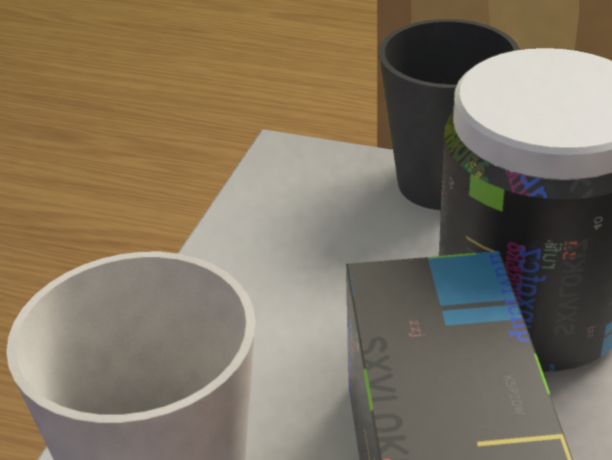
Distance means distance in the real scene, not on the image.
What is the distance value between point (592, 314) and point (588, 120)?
0.086 meters

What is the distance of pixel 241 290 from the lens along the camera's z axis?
0.374 metres

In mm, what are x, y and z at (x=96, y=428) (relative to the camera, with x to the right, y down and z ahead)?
(-64, 61, 332)

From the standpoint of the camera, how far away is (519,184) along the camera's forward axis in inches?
16.36

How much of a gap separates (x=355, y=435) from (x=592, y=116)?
0.529 feet

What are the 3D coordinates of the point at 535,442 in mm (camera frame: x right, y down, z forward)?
(75, 70, 353)

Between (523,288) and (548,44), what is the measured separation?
1.528ft

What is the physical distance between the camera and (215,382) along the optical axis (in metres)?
0.340

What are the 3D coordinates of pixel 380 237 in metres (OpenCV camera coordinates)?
(0.039, 0.004, 0.557)

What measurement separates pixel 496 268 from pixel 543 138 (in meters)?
0.054

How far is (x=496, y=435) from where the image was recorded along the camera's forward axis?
356mm

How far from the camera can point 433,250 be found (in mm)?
546

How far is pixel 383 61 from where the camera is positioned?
0.537 m

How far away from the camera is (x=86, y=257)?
203.7 cm

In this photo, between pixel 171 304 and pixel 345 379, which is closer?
pixel 171 304

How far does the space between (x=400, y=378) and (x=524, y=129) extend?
110 mm

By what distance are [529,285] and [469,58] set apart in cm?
17.6

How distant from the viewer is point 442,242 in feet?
1.552

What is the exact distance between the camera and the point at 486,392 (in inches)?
14.64
